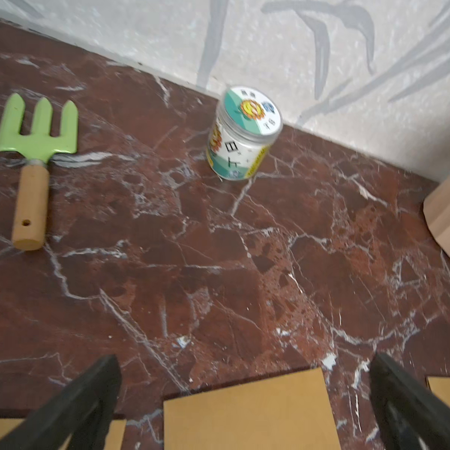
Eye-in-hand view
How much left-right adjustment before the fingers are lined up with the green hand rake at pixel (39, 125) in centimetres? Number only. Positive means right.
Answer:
-23.0
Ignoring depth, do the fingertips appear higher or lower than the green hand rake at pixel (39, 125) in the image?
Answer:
lower
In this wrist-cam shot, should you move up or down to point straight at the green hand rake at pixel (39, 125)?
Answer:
up
